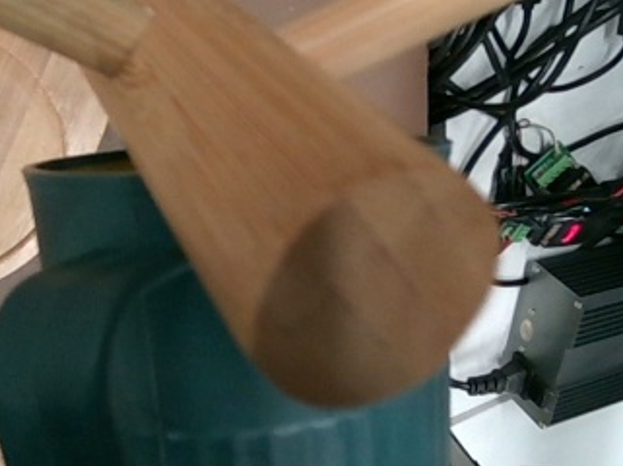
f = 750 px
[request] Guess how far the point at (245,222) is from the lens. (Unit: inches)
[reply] 3 in.
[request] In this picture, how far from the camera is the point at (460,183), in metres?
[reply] 0.07 m.
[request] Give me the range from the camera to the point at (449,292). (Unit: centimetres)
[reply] 7 cm.
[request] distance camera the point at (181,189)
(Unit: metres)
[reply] 0.08 m.
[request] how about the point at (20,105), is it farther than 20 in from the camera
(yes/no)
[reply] No.
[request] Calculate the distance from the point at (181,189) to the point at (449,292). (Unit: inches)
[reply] 1 in.
